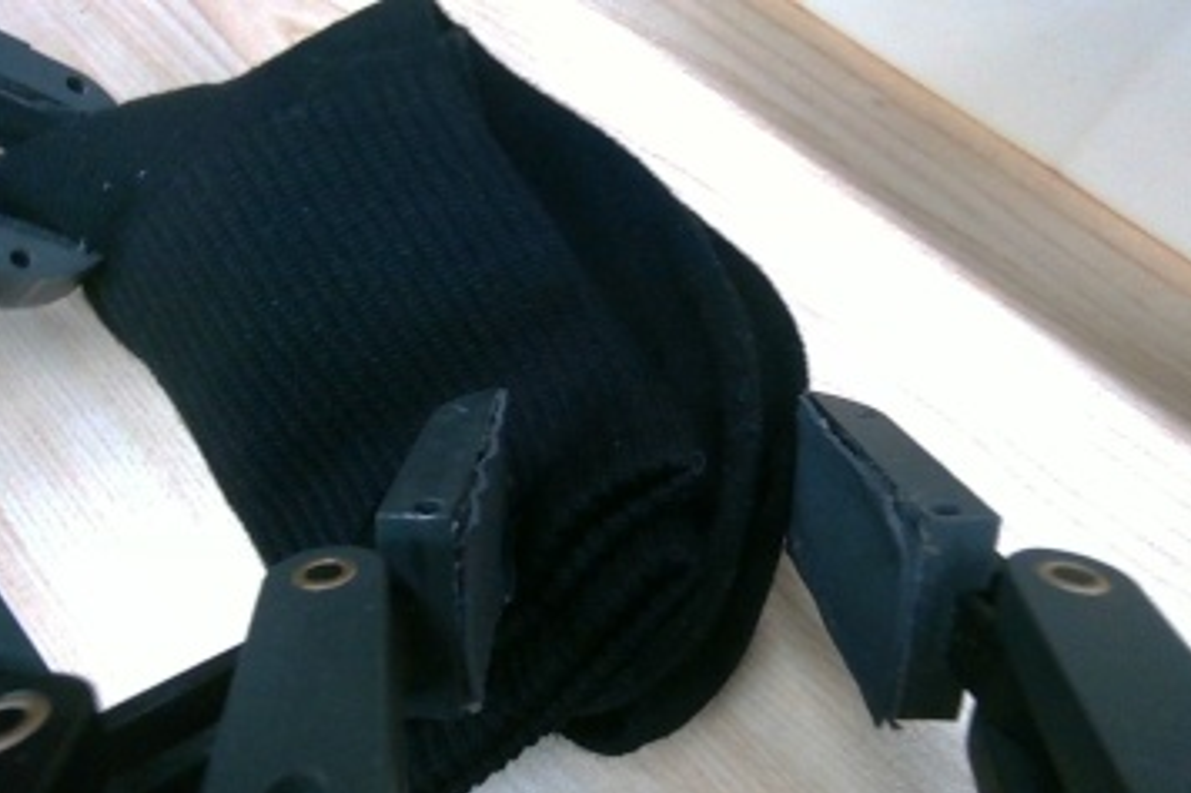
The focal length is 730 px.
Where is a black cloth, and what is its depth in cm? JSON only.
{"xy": [389, 242], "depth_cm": 10.6}
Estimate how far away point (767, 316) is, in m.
0.106
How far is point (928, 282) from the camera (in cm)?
12.9
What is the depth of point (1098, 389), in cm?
12.0
